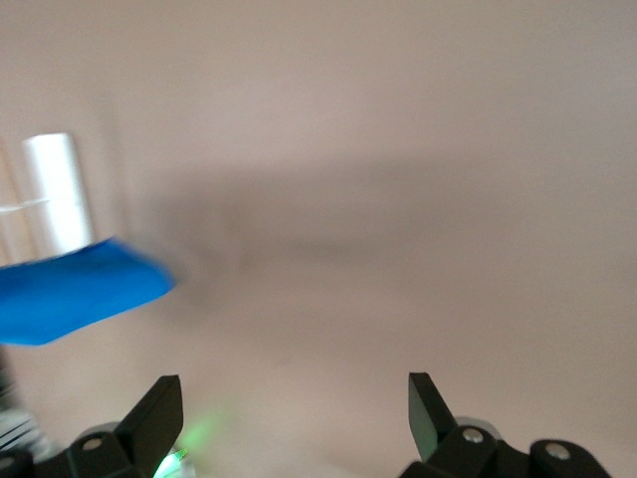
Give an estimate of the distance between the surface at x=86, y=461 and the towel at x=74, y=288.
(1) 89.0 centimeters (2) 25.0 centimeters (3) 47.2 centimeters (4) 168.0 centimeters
3
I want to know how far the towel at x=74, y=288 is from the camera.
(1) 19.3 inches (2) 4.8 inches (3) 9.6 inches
1
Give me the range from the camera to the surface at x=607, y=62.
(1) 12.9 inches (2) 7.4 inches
1
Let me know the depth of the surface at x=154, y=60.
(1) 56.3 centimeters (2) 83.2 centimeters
1
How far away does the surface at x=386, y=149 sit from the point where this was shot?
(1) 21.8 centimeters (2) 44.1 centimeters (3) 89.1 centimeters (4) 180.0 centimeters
2
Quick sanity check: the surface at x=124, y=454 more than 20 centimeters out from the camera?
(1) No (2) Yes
1
